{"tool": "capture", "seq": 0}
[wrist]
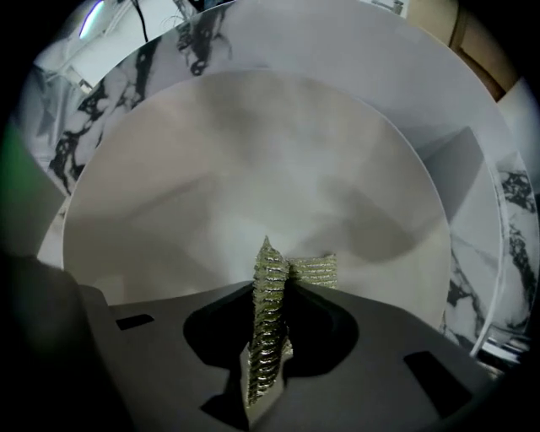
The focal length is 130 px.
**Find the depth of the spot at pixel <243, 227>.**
5.2 inches.

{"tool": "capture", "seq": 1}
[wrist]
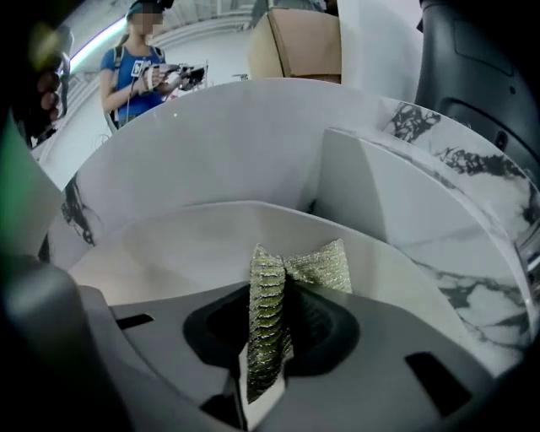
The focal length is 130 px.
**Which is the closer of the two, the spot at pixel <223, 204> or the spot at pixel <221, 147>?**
The spot at pixel <221, 147>.

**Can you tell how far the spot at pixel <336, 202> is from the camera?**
4.8 inches.

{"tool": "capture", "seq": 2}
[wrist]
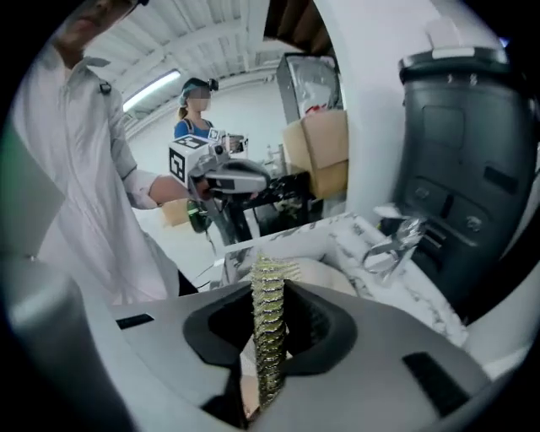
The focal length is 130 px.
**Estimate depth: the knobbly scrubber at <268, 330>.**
2.9 inches.

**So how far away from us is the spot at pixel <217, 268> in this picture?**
11.8 inches.

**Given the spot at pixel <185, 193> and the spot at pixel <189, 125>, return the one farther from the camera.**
The spot at pixel <189, 125>.

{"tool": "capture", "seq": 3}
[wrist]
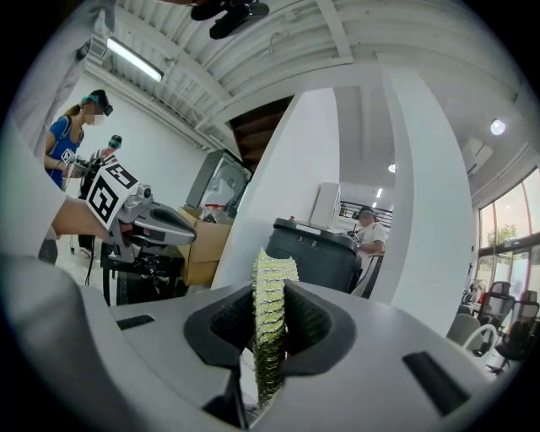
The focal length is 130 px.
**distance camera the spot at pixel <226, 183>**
66.6 inches.

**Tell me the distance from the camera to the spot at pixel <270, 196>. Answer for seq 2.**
30.2 inches.

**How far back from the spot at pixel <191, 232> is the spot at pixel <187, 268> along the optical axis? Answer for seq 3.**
19.8 inches.

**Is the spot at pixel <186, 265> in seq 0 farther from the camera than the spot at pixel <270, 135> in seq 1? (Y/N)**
Y.

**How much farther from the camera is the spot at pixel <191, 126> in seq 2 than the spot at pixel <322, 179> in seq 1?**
20.2 inches.

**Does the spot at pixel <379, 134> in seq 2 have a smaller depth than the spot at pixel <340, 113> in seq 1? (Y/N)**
N.

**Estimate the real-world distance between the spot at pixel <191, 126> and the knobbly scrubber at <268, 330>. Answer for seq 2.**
40.2 inches.

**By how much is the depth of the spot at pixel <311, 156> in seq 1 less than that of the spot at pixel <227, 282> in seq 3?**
29.1 inches.

